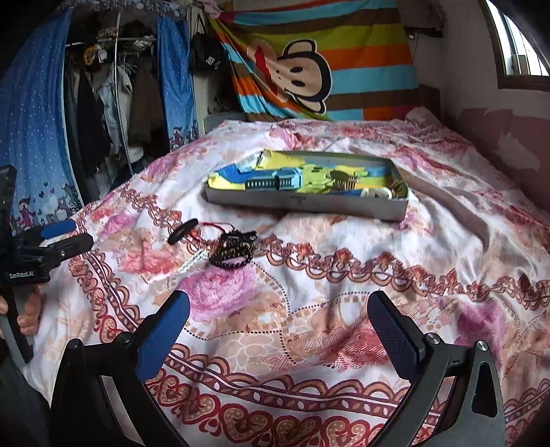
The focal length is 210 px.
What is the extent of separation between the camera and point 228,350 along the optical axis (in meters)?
0.138

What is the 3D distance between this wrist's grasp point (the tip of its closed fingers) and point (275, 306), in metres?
0.072

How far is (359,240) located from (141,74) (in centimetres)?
139.6

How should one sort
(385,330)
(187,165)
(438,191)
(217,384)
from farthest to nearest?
(187,165) → (438,191) → (217,384) → (385,330)

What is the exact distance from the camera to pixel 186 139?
4.152ft

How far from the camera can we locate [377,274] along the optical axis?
7.82 inches

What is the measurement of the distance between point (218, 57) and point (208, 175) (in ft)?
4.488

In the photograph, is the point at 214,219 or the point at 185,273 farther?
the point at 214,219

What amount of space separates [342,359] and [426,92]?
1.946m

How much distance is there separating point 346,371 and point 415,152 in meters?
0.884

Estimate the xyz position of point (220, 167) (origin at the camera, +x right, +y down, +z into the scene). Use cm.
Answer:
(-13.0, -15.2, 47.0)

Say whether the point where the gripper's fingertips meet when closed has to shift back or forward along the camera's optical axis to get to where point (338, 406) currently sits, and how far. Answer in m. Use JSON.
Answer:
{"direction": "back", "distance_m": 0.039}

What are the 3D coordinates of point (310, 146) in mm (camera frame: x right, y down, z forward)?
(137, -338, 782)

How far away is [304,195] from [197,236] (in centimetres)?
18.0

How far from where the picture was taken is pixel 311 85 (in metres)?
1.358

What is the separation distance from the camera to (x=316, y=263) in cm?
23.6

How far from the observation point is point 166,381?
0.115 meters

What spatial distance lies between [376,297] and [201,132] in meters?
1.741

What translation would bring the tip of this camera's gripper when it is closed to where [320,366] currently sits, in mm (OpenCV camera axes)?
(28, 52, -12)

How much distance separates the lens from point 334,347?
14.7 cm

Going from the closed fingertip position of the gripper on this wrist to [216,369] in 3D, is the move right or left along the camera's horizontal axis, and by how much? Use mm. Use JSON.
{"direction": "left", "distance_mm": 43}

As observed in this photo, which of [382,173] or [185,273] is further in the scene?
[382,173]

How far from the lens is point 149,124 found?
0.971 meters

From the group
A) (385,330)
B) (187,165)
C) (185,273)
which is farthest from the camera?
(187,165)

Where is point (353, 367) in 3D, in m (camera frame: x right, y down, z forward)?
(0.053, 0.093, 0.116)

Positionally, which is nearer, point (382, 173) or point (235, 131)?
point (382, 173)

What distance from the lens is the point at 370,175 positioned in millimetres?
424
